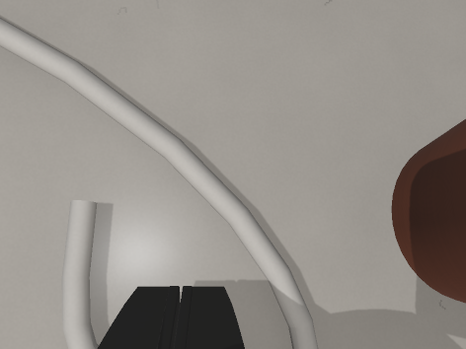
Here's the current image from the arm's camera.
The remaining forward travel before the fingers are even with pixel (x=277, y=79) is 5.3 cm.
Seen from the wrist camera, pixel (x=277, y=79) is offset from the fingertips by 2.6 cm to the right.
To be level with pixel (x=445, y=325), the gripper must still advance 2.1 cm.
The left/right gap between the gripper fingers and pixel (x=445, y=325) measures 7.6 cm to the right.
